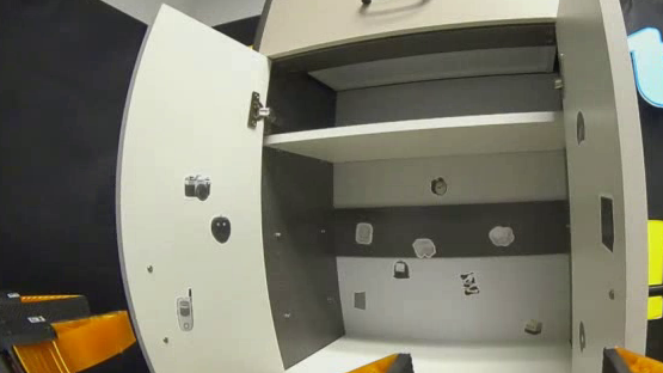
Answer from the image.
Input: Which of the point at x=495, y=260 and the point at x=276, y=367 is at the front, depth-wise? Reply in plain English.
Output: Comparing how far the point at x=495, y=260 and the point at x=276, y=367 are from the camera, the nearer is the point at x=276, y=367.
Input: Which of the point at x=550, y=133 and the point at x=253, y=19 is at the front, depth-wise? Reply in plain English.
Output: Comparing how far the point at x=550, y=133 and the point at x=253, y=19 are from the camera, the nearer is the point at x=550, y=133.
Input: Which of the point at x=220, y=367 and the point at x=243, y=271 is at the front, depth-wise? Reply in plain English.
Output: Comparing how far the point at x=220, y=367 and the point at x=243, y=271 are from the camera, the nearer is the point at x=220, y=367.
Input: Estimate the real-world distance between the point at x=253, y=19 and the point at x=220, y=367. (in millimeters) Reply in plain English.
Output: The vector from the point at x=253, y=19 to the point at x=220, y=367 has a length of 1024 millimeters.
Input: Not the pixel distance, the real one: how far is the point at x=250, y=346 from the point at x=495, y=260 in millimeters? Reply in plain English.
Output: Between the point at x=250, y=346 and the point at x=495, y=260, the distance is 455 millimeters.
